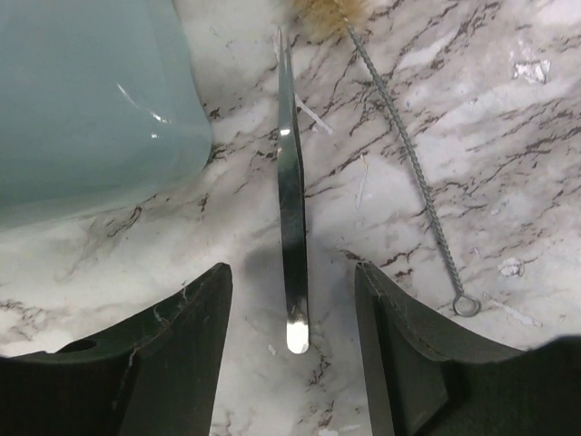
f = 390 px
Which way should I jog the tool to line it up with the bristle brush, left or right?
Right
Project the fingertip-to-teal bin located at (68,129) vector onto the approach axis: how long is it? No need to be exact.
6cm
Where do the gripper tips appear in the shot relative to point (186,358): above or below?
Above
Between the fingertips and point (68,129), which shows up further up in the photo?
Point (68,129)
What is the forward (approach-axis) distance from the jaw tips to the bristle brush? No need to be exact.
7cm
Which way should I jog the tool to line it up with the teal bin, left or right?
Left
